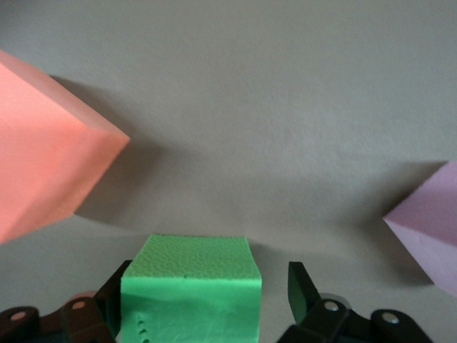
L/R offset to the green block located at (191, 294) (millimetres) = 6 to the left
